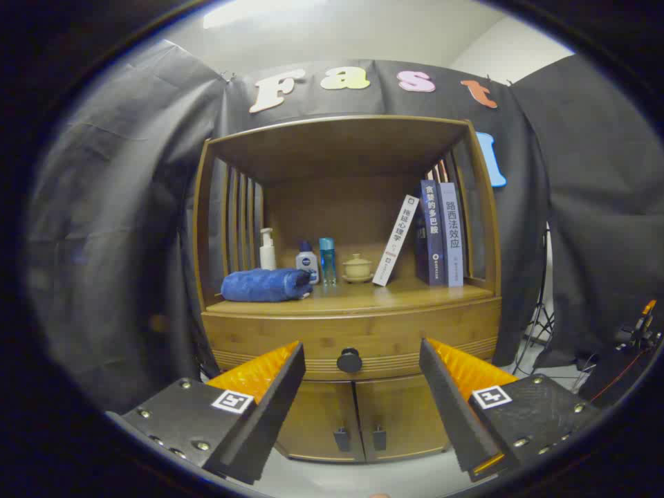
farther one between the tripod leg near (539, 319) and the point at (489, 325)	the tripod leg near (539, 319)
the lidded ceramic cup near (356, 268) → the white pump bottle near (267, 250) length	0.251 m
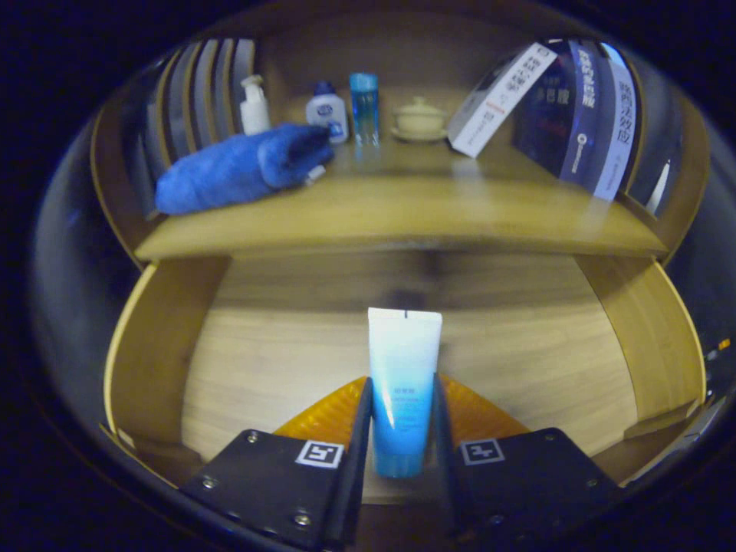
farther one between the saucer near (420, 137) and the countertop near (399, 218)	the saucer
the point at (468, 331) → the rolled blue towel near (242, 169) length	0.256 m
